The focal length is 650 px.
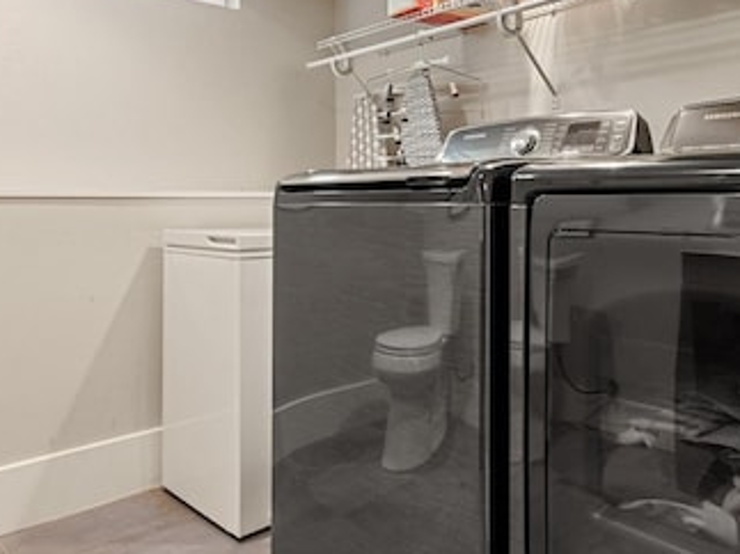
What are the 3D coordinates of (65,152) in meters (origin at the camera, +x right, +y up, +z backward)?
(-1.04, 0.44, -2.36)

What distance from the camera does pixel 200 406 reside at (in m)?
2.23

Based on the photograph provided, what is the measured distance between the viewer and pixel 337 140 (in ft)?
9.95

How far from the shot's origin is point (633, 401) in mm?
1011

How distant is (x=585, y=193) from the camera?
1024mm

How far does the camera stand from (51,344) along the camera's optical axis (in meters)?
2.33

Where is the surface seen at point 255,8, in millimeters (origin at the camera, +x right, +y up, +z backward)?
(-484, 1161, -2763)

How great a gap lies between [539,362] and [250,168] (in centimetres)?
199

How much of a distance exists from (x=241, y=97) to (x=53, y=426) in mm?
1398

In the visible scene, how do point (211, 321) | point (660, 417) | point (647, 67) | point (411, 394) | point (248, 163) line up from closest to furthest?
point (660, 417), point (411, 394), point (647, 67), point (211, 321), point (248, 163)

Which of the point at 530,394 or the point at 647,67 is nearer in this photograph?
the point at 530,394

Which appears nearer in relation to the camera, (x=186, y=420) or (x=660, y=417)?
(x=660, y=417)

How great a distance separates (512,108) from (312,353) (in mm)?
1113

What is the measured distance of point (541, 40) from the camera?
2.02 meters

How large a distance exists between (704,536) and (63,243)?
209 cm

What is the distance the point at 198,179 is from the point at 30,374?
89 cm

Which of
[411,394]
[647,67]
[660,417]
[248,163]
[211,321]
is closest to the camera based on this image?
[660,417]

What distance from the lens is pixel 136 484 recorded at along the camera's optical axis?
2529mm

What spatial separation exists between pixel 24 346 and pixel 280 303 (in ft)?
3.50

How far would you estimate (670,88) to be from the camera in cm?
169

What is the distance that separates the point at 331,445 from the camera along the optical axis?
156cm

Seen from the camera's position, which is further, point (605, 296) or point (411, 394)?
point (411, 394)

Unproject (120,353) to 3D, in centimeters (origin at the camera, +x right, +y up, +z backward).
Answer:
(-87, -26, -247)
